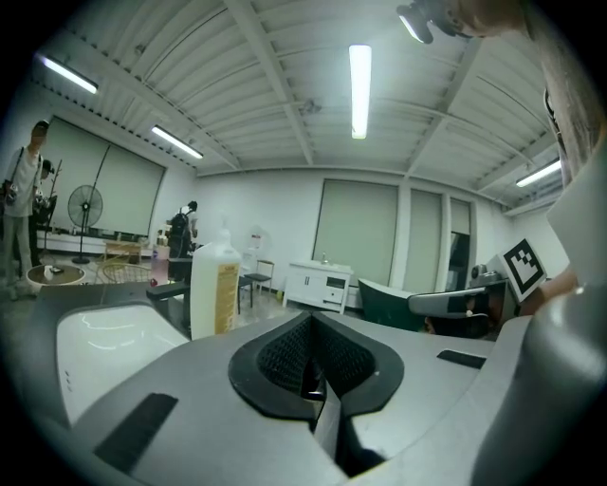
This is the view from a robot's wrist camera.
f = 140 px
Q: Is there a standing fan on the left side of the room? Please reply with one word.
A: Yes
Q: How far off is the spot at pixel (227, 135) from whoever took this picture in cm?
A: ~219 cm
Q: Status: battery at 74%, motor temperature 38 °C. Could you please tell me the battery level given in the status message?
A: The battery level is 74%.
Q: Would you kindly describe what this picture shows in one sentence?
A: A wide-angle view from a gripper shows a white room with long ceiling lights, pale window blinds, some furniture, a pump-top bottle nearby and people standing in the background.
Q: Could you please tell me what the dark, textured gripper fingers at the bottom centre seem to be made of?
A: They seem to be made of black rubber or a flexible plastic.
